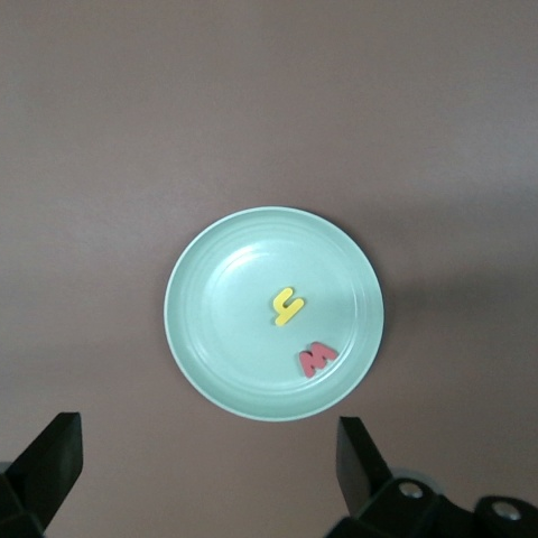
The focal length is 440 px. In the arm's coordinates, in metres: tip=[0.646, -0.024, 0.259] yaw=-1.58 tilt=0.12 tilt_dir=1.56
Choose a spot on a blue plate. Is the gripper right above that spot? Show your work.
Blue plate: pixel (250, 363)
Going straight down, the gripper lands at: (260, 315)
Gap right in the image ~ -0.010 m
Gap up in the image ~ -0.048 m
Image right, in the arm's axes = (cos(yaw), sin(yaw)) = (cos(-1.58), sin(-1.58)) = (-0.009, -1.000)
Image up, in the arm's axes = (-sin(yaw), cos(yaw)) = (1.000, -0.009)
Move = gap right * image right + gap up * image up = -0.010 * (-0.009, -1.000) + (-0.048) * (1.000, -0.009) = (-0.048, 0.010) m
Target = tip + move = (0.646, -0.024) + (-0.048, 0.010) = (0.598, -0.014) m
Length of the move = sqrt((-0.048)**2 + 0.010**2) = 0.049 m
Lined up (within 0.02 m)? 0.049 >= 0.02, so no
